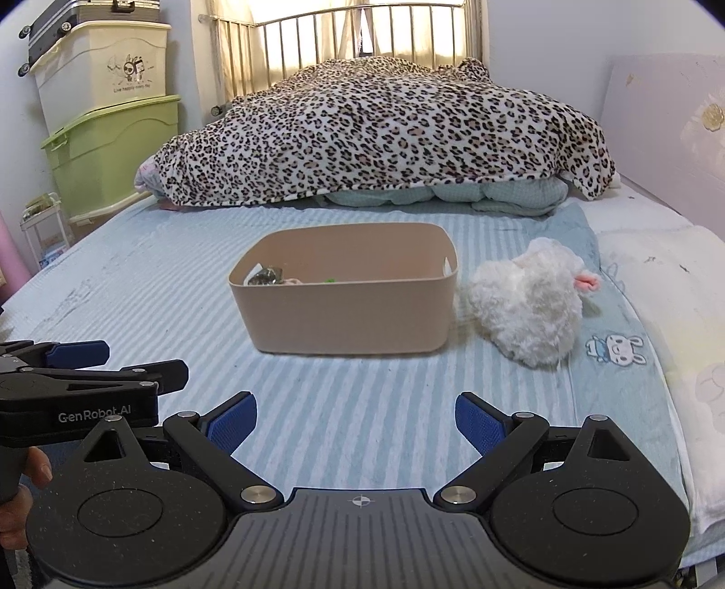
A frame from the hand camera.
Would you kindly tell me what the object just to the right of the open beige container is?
It is a fluffy white plush toy.
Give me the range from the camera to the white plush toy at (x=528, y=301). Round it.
It's roughly 38 cm from the lens.
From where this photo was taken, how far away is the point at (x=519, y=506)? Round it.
I'd estimate 5 cm.
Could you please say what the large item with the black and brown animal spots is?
It is a leopard-print blanket.
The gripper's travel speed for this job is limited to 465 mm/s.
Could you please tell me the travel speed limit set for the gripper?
The gripper's travel speed limit is 465 mm/s.
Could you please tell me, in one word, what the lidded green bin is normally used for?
Storage
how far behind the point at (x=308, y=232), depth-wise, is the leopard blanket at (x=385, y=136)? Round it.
The leopard blanket at (x=385, y=136) sits 22 cm further back.
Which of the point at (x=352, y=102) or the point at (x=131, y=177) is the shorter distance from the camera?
the point at (x=352, y=102)
